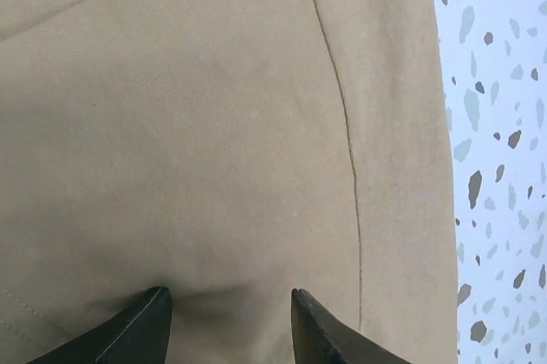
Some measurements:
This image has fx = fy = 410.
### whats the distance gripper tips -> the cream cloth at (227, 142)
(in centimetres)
6

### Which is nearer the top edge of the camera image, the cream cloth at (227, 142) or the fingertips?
the cream cloth at (227, 142)

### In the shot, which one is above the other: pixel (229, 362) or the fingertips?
the fingertips

